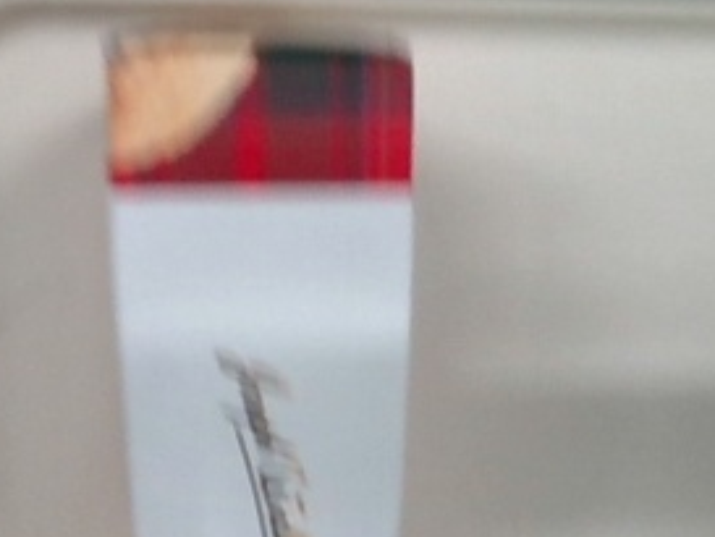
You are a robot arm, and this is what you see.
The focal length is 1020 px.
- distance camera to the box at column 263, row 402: 12 cm
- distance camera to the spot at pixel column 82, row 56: 19 cm
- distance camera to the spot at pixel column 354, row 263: 12 cm
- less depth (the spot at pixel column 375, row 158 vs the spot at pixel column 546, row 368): The spot at pixel column 375, row 158
